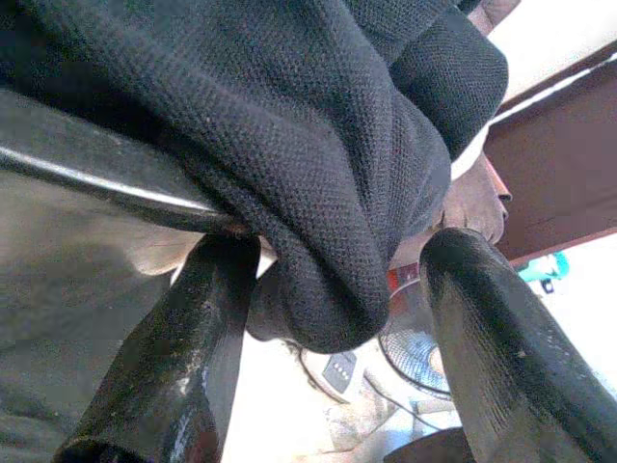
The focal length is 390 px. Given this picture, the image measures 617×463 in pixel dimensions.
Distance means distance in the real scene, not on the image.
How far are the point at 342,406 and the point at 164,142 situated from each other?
32.82 inches

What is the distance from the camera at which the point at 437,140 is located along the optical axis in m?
0.101

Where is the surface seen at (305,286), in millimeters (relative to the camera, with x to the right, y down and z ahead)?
(-1, 9, 69)

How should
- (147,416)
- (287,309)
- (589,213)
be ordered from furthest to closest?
1. (589,213)
2. (287,309)
3. (147,416)

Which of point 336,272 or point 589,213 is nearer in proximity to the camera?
point 336,272

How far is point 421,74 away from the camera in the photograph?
0.108 metres

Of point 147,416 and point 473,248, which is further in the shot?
point 473,248

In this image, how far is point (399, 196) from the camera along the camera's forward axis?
85 millimetres

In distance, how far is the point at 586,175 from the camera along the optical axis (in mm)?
860

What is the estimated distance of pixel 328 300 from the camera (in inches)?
2.89

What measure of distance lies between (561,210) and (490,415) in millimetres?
972

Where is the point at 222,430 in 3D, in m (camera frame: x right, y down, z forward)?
(-0.016, 0.035, 0.070)

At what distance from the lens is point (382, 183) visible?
7.7 centimetres

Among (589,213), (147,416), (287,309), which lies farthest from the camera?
(589,213)

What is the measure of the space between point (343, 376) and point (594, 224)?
2.094 feet

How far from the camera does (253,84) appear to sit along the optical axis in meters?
0.067

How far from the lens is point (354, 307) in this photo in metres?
0.076

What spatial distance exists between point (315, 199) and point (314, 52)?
2.6 centimetres

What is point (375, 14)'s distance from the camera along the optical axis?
0.269ft

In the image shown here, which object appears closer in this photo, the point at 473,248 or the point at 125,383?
the point at 125,383

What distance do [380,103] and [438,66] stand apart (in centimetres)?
4.7

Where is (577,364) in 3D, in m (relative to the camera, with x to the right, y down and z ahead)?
(0.040, 0.019, 0.058)

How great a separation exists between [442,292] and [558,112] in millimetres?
1029
